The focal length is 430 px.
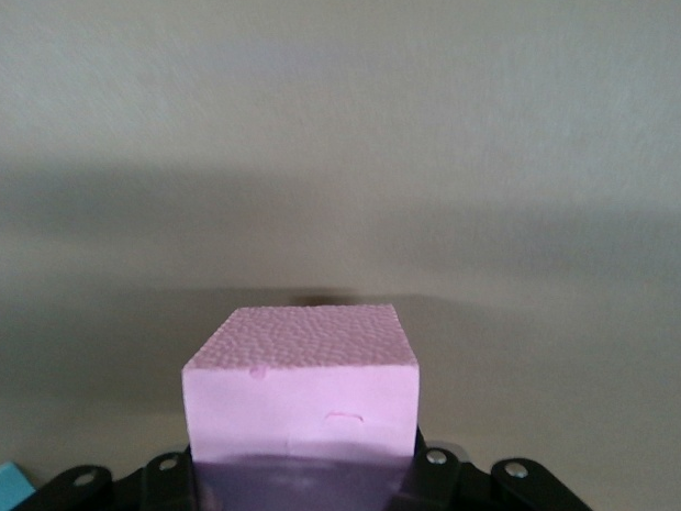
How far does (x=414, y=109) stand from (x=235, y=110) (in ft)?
0.253

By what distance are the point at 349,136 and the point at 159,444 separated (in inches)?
7.26

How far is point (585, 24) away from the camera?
0.571 feet

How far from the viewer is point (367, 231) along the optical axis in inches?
7.63

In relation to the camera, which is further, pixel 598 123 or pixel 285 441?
pixel 598 123

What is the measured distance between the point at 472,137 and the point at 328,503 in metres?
0.151

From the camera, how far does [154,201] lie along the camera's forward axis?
0.194 m

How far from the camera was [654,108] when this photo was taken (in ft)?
0.592

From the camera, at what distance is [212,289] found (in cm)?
20.2

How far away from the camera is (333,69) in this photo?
0.180 metres

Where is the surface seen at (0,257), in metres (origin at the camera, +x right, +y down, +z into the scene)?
(-0.162, 0.001, 0.201)

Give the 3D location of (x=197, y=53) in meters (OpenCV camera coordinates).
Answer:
(-0.060, -0.085, 0.179)

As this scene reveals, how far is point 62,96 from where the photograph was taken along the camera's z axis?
0.604 ft

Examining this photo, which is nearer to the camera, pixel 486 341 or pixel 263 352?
pixel 263 352

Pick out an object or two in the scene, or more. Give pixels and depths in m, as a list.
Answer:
- pink block (301, 391): 0.110 m

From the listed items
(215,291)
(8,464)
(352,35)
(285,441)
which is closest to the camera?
(285,441)

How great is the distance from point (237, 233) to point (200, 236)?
0.018 metres

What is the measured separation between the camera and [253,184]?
0.191 metres
